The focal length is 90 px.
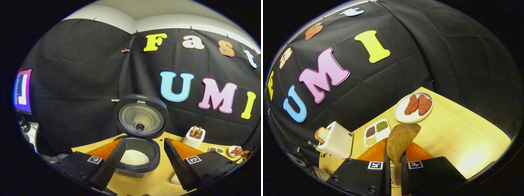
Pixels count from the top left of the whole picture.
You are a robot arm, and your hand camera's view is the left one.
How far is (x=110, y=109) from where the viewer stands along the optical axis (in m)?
1.069

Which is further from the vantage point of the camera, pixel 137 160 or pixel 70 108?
pixel 70 108

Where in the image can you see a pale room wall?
(161, 19)

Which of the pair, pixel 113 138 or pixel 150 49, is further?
pixel 150 49

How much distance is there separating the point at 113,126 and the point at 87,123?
0.379 metres

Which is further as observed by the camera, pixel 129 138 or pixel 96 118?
pixel 96 118

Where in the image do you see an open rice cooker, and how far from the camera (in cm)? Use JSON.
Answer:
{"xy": [139, 152], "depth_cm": 39.7}

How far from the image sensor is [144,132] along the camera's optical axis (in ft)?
1.292

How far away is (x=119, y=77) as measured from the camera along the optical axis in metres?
1.100

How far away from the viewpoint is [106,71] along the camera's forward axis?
0.945 m

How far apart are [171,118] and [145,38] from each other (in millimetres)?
1213

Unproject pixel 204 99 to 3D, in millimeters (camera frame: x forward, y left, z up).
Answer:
(556, -646, -11)

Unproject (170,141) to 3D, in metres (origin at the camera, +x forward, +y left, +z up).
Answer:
(0.113, -0.061, -0.080)

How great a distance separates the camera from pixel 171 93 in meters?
0.775

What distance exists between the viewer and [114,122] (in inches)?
44.74

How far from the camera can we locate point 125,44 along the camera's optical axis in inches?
41.12

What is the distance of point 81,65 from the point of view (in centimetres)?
72.2

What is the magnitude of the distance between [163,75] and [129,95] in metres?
0.661

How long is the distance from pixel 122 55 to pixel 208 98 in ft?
3.852

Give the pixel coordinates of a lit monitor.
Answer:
[23,90]
